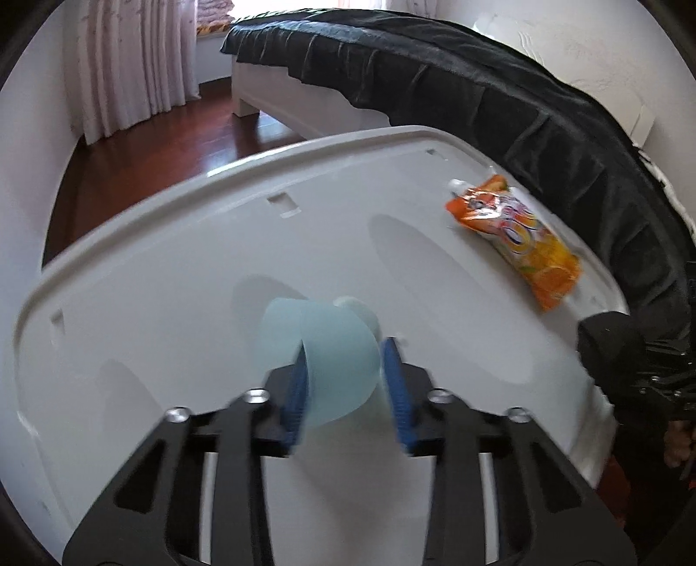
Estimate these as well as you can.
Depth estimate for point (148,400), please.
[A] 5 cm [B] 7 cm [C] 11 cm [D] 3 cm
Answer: C
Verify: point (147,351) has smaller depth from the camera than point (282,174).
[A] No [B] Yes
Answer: B
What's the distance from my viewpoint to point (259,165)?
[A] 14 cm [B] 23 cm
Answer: B
